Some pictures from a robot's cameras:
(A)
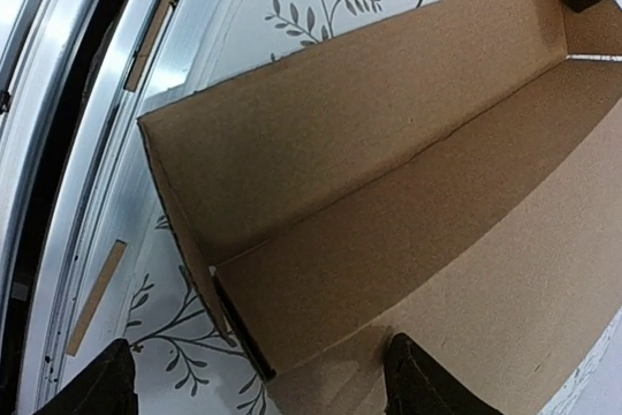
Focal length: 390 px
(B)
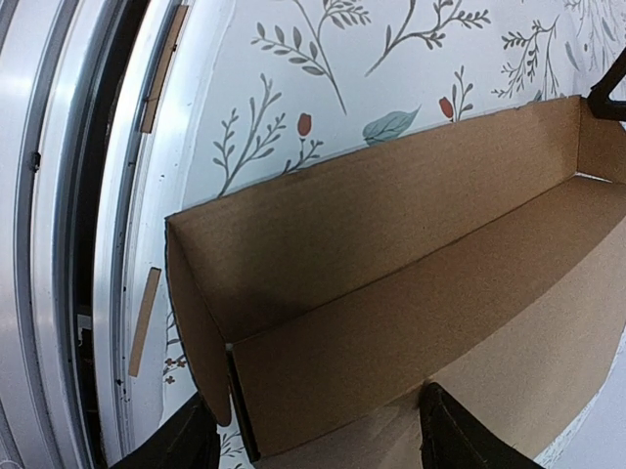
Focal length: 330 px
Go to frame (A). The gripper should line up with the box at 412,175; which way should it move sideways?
right
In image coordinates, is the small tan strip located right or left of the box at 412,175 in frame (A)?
left
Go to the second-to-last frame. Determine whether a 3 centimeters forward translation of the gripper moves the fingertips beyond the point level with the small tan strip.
no
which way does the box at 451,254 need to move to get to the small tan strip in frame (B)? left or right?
left
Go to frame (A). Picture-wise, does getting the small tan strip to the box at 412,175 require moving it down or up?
up
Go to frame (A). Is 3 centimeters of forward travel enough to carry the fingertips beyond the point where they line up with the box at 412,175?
no
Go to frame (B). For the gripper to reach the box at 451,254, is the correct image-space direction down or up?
up
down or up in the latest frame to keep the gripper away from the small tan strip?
down
